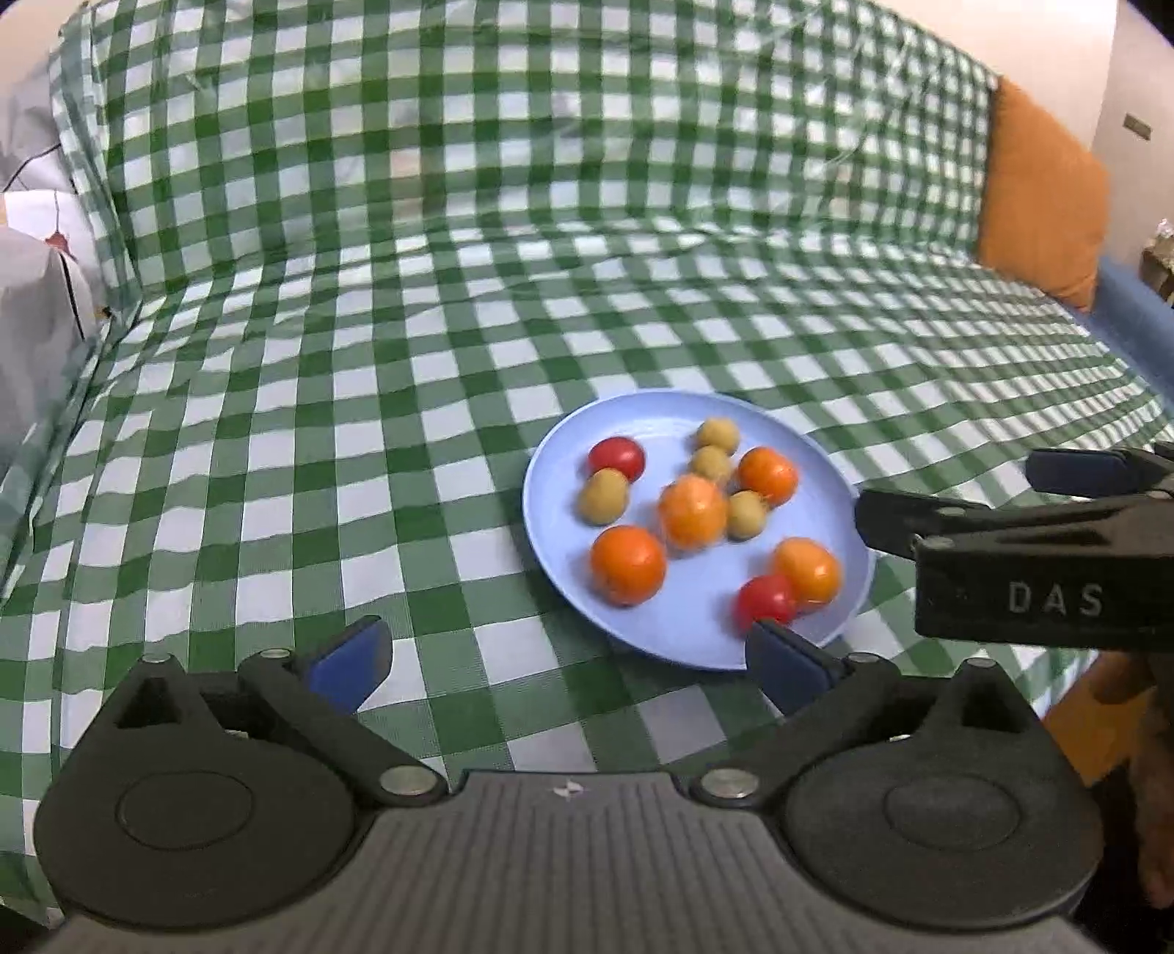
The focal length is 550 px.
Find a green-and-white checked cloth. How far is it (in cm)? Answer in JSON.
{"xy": [385, 240], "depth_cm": 52.8}
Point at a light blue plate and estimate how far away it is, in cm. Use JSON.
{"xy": [687, 624], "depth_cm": 26.2}
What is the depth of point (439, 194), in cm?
53.0
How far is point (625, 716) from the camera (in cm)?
22.6
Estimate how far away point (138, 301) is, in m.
0.405
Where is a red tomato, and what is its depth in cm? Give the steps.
Location: (621, 455)
Edges: (591, 450), (644, 464)
Span in the image = sqrt((644 - 591)**2 + (464 - 450)**2) = 55 px
Physical span ~ 3.2 cm
Distance from the camera = focal length * physical span / span in the image = 550 * 3.2 / 55 = 32.0 cm
